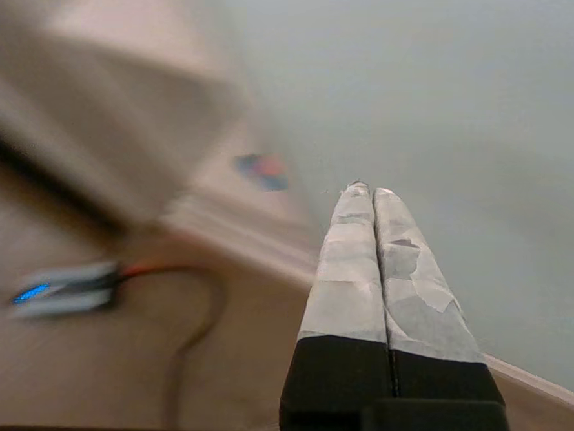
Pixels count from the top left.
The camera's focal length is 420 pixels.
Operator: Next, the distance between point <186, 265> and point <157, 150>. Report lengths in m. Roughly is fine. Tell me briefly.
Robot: Around 0.29 metres, point to point.
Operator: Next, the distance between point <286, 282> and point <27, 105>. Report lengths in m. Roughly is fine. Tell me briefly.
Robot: Around 0.58 metres, point to point.
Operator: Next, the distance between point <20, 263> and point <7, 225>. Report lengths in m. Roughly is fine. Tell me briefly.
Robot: Around 0.14 metres, point to point.
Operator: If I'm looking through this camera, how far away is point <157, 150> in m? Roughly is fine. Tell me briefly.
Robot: Looks like 0.92 metres.
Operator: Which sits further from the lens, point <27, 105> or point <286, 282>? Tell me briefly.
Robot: Point <286, 282>.
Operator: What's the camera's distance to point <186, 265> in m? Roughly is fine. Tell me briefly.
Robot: Roughly 1.04 metres.
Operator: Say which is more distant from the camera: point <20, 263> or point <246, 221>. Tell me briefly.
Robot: Looks like point <20, 263>.
